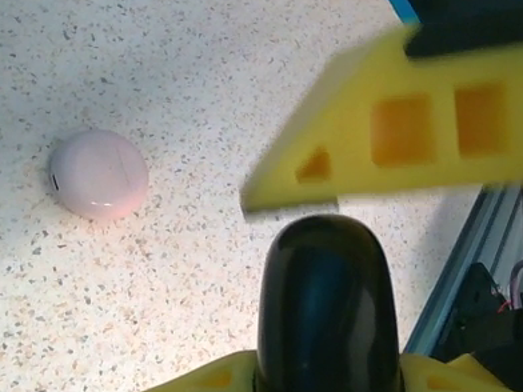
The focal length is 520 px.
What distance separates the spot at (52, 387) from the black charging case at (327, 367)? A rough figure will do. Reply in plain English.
Estimated: 224 mm.
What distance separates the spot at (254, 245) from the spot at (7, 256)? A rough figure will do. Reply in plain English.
Estimated: 147 mm.
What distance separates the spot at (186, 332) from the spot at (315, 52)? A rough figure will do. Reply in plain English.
Estimated: 277 mm.
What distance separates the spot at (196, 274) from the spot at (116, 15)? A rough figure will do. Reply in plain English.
Estimated: 172 mm.
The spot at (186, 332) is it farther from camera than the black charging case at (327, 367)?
yes
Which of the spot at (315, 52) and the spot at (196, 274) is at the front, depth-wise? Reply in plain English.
The spot at (196, 274) is closer to the camera.
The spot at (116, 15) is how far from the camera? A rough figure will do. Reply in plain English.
Close to 341 mm.
